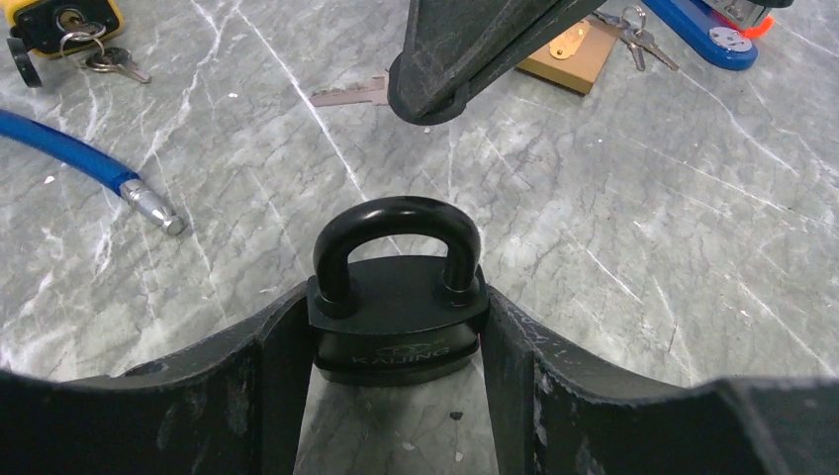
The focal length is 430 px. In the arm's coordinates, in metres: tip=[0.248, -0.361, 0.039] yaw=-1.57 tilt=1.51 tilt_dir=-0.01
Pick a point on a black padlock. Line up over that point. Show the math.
Black padlock: at (397, 307)
Going straight down, the gripper lands at: (401, 290)
Gap right in the picture ~ -0.002 m
Gap up in the picture ~ -0.018 m
Picture right, in the arm's axes = (cos(yaw), sin(yaw)) = (cos(-1.57), sin(-1.57)) = (0.001, -1.000)
Picture up, in the arm's axes = (-sin(yaw), cos(yaw)) = (1.000, 0.001)
Move = gap right * picture right + gap up * picture up = -0.002 * (0.001, -1.000) + (-0.018) * (1.000, 0.001) = (-0.018, 0.002) m
Target = tip + move = (0.248, -0.361) + (-0.018, 0.002) = (0.230, -0.359) m
Length of the move = sqrt((-0.018)**2 + 0.002**2) = 0.018 m
Already lined up (within 0.02 m)? 0.018 < 0.02, so yes
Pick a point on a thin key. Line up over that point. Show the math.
Thin key: at (645, 40)
Going straight down, the gripper lands at: (401, 290)
Gap right in the picture ~ 0.162 m
Gap up in the picture ~ 0.211 m
Picture right, in the arm's axes = (cos(yaw), sin(yaw)) = (cos(-1.57), sin(-1.57)) = (0.001, -1.000)
Picture up, in the arm's axes = (-sin(yaw), cos(yaw)) = (1.000, 0.001)
Move = gap right * picture right + gap up * picture up = 0.162 * (0.001, -1.000) + 0.211 * (1.000, 0.001) = (0.211, -0.162) m
Target = tip + move = (0.248, -0.361) + (0.211, -0.162) = (0.459, -0.523) m
Length of the move = sqrt(0.211**2 + (-0.162)**2) = 0.266 m
Already lined up (within 0.02 m)? 0.266 >= 0.02, so no
